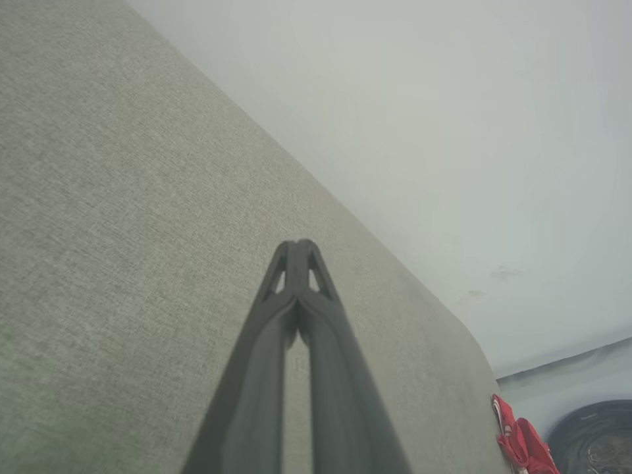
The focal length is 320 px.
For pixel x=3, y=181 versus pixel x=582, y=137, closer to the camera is pixel x=3, y=181.
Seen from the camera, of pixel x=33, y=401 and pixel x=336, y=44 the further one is pixel x=336, y=44.
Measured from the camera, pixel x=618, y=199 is 0.704 m away.
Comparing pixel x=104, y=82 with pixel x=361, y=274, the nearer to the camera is pixel x=104, y=82.
